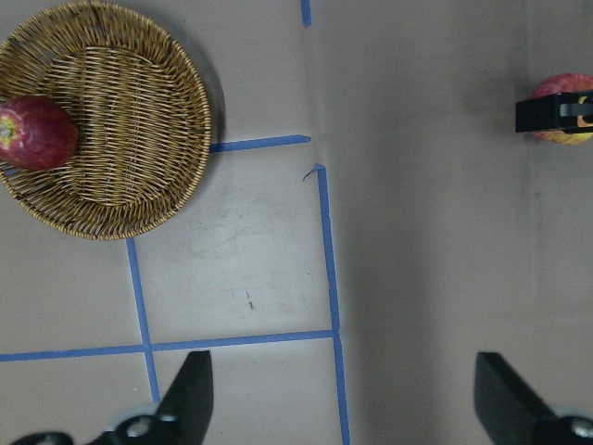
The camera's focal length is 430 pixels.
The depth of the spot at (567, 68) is 18 in.
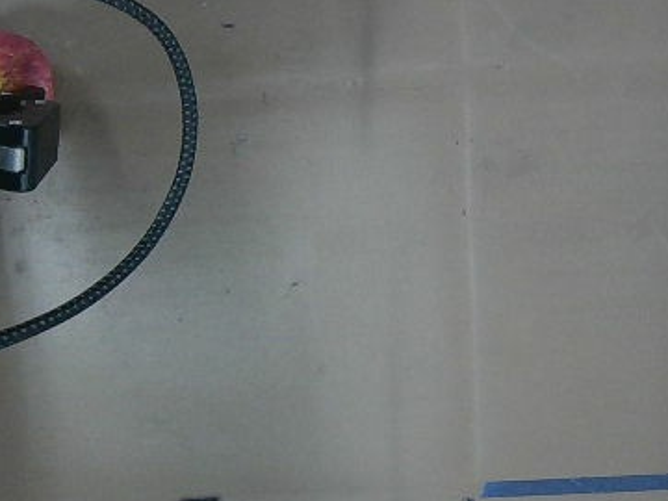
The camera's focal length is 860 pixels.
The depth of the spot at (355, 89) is 17 in.
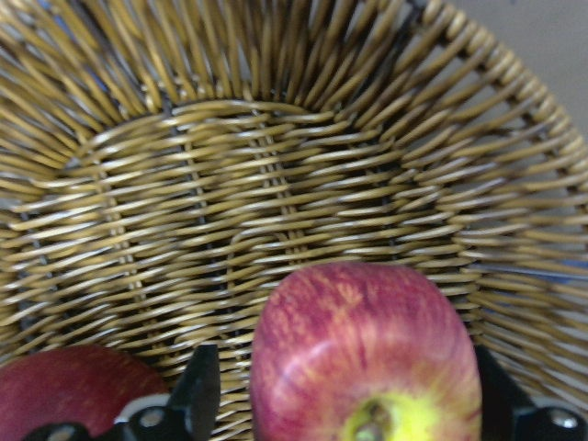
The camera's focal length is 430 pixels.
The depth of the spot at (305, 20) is 6 in.
